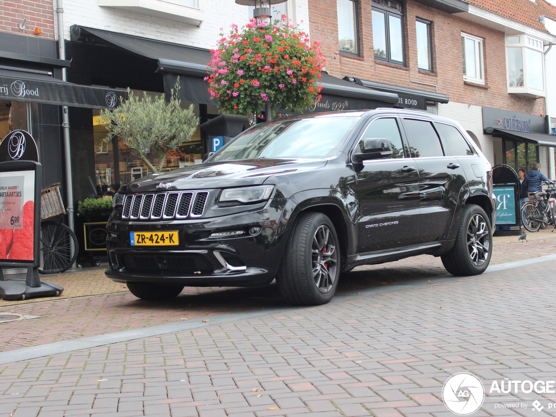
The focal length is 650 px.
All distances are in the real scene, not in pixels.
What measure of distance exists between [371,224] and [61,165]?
6.33 m

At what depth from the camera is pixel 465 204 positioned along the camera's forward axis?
25.5 ft

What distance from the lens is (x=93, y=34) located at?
1089cm

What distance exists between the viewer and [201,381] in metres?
3.58

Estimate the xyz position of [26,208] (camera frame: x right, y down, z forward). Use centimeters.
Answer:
(-275, 1, 716)

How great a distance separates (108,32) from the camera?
1138 cm

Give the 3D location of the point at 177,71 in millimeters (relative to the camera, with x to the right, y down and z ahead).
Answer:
(-1645, -2243, 10656)

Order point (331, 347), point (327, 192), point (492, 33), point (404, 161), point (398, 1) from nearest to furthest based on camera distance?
point (331, 347), point (327, 192), point (404, 161), point (398, 1), point (492, 33)

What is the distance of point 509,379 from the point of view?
338 cm

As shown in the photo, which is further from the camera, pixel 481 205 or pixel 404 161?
pixel 481 205

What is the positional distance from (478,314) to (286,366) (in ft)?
7.01

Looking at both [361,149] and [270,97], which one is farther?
[270,97]

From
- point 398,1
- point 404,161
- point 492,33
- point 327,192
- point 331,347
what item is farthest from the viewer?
point 492,33

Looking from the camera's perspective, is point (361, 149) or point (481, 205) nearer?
point (361, 149)

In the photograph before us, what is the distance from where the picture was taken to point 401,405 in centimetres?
307

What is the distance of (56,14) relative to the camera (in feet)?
35.3

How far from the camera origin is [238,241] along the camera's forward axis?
531cm

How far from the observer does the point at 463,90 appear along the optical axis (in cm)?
2126

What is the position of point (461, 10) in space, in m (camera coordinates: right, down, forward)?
(5.81, -6.28, 20.55)

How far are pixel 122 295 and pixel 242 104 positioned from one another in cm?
406

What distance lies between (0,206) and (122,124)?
2458mm

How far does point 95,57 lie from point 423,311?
318 inches

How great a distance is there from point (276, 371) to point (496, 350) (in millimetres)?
1394
